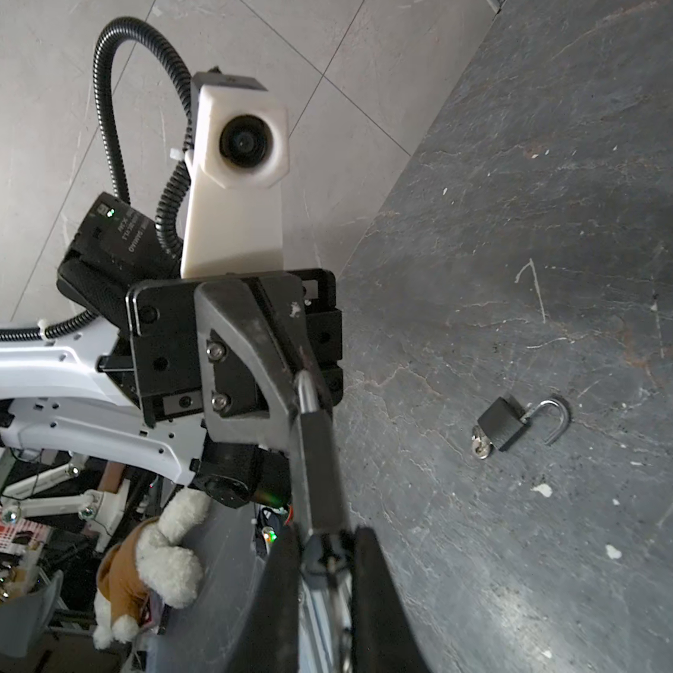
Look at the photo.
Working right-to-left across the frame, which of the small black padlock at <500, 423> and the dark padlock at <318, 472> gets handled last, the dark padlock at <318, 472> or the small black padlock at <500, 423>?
the dark padlock
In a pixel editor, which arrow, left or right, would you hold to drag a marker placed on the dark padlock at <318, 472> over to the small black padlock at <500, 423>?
right
